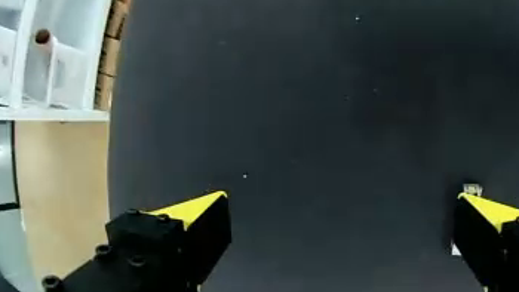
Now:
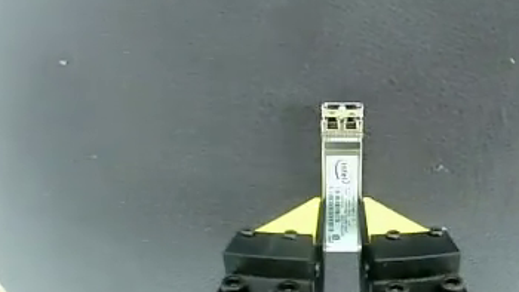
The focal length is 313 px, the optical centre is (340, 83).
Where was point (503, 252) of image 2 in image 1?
out of view
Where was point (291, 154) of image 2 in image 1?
[423, 216]
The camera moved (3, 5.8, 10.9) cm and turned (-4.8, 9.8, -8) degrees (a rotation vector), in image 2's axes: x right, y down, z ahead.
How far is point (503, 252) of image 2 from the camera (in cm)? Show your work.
Match in image 1: out of view, so can't triangulate
Estimated depth ≈ 11.1 cm
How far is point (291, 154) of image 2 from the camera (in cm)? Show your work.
Match in image 1: (423, 216)
Lens distortion: too large to triangulate
Estimated depth ≈ 11.6 cm
